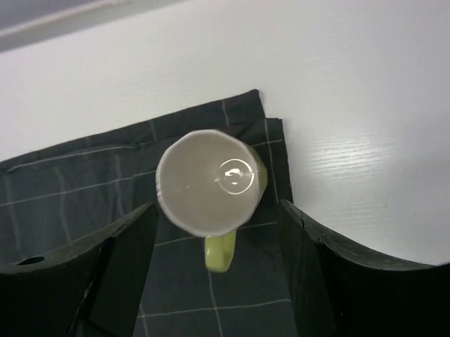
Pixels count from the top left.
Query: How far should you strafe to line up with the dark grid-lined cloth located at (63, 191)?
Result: 21.1 cm left.
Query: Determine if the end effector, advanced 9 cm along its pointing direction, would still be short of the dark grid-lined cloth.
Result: Yes.
